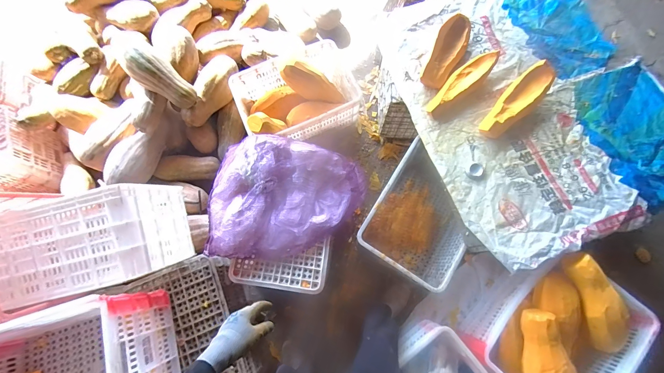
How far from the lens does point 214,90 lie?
4.133 feet

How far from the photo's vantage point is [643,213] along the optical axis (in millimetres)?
917

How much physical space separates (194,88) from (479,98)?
115.8cm

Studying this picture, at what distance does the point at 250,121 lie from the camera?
1.067m

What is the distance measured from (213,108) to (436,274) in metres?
1.196

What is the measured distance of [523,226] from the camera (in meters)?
0.936

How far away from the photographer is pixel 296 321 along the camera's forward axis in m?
1.219

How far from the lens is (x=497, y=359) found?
3.390 feet

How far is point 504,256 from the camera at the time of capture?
915 millimetres

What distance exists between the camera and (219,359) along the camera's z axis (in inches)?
17.71

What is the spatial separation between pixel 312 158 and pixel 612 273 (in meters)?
1.600

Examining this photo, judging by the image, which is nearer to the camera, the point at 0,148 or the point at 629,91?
the point at 629,91

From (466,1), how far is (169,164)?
142.5 centimetres

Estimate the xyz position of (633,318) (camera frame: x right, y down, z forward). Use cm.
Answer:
(99.6, 43.7, 93.1)

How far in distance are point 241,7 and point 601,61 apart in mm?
1637

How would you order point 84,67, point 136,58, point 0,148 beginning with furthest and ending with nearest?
1. point 84,67
2. point 0,148
3. point 136,58

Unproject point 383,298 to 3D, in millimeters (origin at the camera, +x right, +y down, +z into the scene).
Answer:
(219, 475, 1198)

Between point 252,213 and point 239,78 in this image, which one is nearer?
point 252,213

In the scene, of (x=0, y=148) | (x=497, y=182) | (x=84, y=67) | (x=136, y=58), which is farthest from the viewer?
(x=84, y=67)

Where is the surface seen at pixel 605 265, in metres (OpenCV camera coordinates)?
(1.374, 0.399, 1.420)

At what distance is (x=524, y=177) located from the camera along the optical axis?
97.8cm

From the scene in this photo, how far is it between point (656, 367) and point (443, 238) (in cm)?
102.9

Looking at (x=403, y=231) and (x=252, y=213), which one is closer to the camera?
(x=252, y=213)
